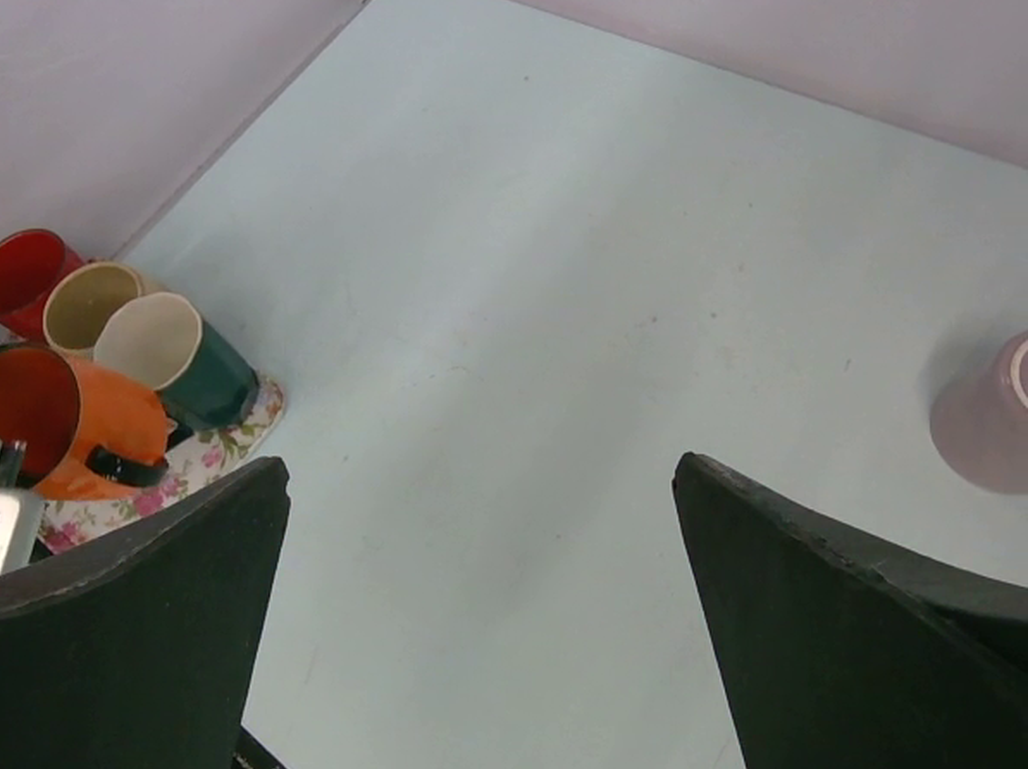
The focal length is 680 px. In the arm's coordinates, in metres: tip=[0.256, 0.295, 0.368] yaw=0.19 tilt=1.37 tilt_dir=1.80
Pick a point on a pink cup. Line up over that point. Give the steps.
Pink cup: at (984, 415)
Going straight down, the gripper lands at: (579, 654)
Offset right in the picture ≈ 0.264 m
Offset up in the picture ≈ 0.126 m
Picture right, in the arm's axes = (cos(yaw), sin(yaw)) = (cos(0.19), sin(0.19)) = (0.982, 0.189)
Picture up, in the arm's axes = (-sin(yaw), cos(yaw)) = (-0.189, 0.982)
Move = offset right × picture right + offset up × picture up = 0.264 × (0.982, 0.189) + 0.126 × (-0.189, 0.982) = (0.235, 0.174) m
New position = tip + move = (0.256, 0.295) + (0.235, 0.174) = (0.491, 0.469) m
Length of the move = √(0.235² + 0.174²) = 0.292 m
Lined up before the move (within 0.02 m)? 0.292 ≥ 0.02, so no
